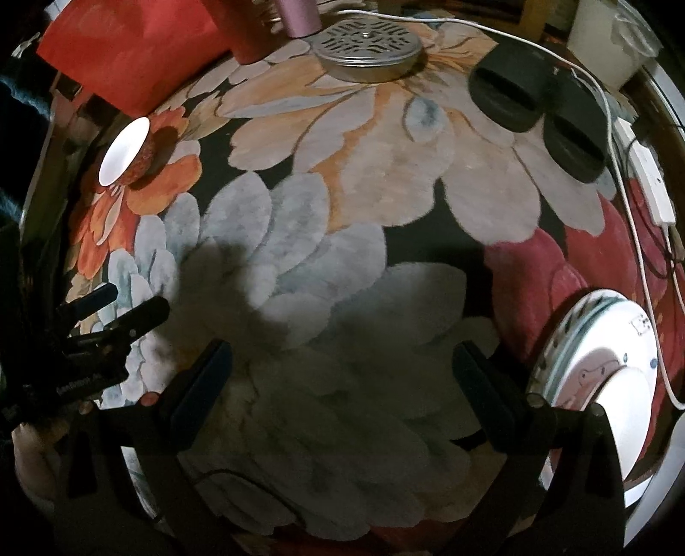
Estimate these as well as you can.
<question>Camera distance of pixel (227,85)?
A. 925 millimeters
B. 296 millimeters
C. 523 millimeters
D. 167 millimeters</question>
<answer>B.</answer>
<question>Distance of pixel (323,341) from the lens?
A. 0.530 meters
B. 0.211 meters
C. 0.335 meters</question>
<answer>B.</answer>
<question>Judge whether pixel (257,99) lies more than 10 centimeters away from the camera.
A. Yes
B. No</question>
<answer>A.</answer>
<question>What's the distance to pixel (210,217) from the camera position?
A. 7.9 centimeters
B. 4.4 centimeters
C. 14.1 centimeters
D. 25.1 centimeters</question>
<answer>D.</answer>
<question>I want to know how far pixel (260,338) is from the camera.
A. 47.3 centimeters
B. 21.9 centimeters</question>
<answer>B.</answer>
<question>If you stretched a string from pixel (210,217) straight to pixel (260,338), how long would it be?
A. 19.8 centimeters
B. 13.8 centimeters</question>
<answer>B.</answer>
